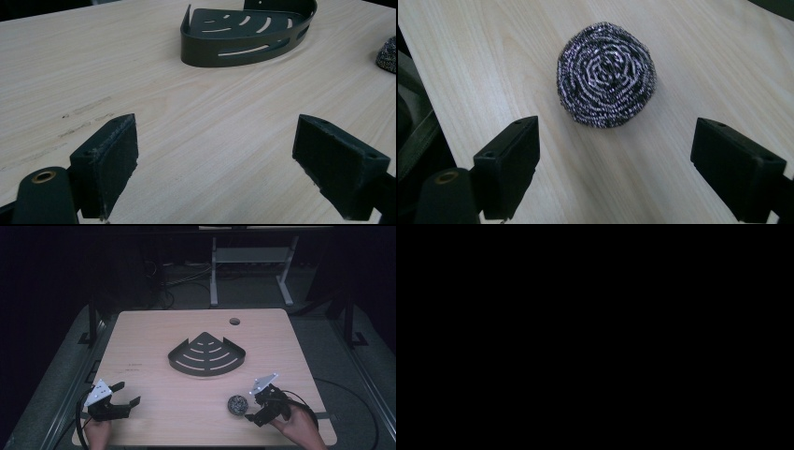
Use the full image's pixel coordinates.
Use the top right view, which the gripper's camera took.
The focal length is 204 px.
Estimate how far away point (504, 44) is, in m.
0.157
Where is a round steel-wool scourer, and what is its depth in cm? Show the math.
Location: (606, 74)
Edge pixels: (564, 108), (643, 44)
Apparent span = sqrt((643 - 564)^2 + (108 - 44)^2) = 102 px
Physical span: about 5.8 cm
Depth = focal length * physical span / apparent span = 204 * 5.8 / 102 = 11.6 cm
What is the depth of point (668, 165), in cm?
14.0
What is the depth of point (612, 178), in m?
0.139
